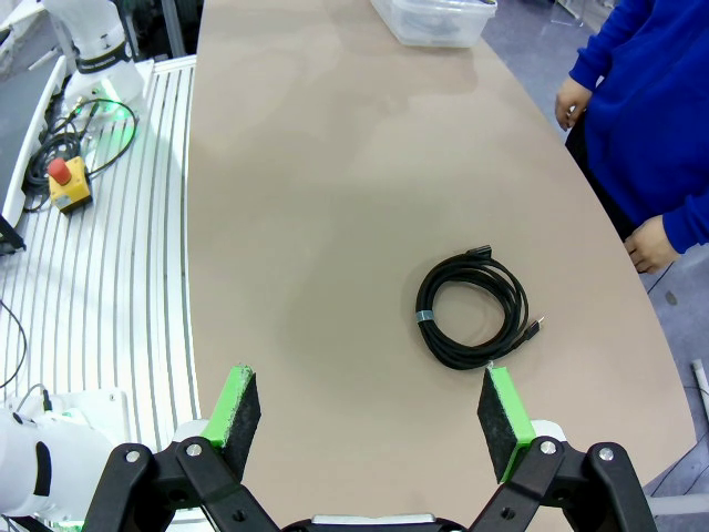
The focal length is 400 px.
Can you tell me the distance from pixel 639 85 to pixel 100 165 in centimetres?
105.0

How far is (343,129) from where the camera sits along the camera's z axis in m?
0.554

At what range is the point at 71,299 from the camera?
1.793 ft

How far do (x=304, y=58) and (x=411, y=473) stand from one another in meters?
0.664

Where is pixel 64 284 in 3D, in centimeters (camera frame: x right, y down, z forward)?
(-50.2, 1.4, 55.7)

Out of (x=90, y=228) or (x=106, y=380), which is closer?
(x=106, y=380)

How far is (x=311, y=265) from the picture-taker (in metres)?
0.448

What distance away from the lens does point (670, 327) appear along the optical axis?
4.830 feet

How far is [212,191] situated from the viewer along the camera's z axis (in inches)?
19.09

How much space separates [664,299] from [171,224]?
2046 mm

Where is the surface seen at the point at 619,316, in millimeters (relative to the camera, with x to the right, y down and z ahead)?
(353, 54, 453)

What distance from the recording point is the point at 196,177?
493 millimetres

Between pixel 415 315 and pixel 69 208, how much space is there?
66.2 cm

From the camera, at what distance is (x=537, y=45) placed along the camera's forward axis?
99.87 inches

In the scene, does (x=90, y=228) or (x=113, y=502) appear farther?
(x=90, y=228)

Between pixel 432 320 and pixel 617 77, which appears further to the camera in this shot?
pixel 617 77

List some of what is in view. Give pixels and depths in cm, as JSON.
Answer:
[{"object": "table", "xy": [309, 166], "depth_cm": 51.5}]

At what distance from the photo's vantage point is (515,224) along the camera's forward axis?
0.502 metres
